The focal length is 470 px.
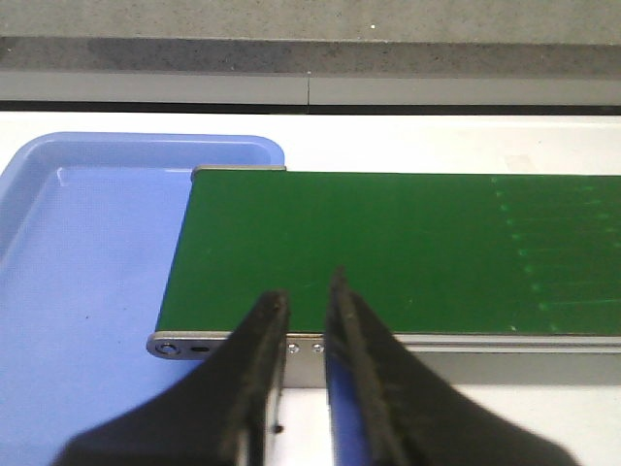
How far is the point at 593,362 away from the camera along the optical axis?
35.8cm

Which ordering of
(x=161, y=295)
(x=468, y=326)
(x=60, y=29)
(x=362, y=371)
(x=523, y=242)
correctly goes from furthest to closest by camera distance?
(x=60, y=29) > (x=161, y=295) > (x=523, y=242) > (x=468, y=326) > (x=362, y=371)

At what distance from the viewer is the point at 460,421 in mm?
65

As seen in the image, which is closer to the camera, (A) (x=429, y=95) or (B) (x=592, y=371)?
(B) (x=592, y=371)

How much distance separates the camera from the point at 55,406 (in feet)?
1.068

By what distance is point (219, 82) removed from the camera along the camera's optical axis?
539 millimetres

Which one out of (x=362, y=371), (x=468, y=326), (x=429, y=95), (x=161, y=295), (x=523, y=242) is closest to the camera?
(x=362, y=371)

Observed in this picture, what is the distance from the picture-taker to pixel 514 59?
1.713 feet

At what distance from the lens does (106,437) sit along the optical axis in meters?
0.058

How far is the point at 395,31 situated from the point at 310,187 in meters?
0.236

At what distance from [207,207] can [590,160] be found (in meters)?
0.405

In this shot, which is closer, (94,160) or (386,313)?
(386,313)

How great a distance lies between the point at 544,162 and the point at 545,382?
0.816 feet

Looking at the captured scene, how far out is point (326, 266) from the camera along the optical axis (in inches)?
13.02

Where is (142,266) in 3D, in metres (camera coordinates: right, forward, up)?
(-0.143, 0.404, -0.047)

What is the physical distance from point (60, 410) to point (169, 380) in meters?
0.072

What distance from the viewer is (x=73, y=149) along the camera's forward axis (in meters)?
0.475

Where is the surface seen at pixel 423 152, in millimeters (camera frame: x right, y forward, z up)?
(122, 518, 64)

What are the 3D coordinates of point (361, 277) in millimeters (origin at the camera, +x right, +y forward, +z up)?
(34, 326, -45)

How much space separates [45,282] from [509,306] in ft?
1.167

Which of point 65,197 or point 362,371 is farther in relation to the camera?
point 65,197

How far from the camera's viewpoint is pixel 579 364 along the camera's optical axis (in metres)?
0.358

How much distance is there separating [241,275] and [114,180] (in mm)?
223
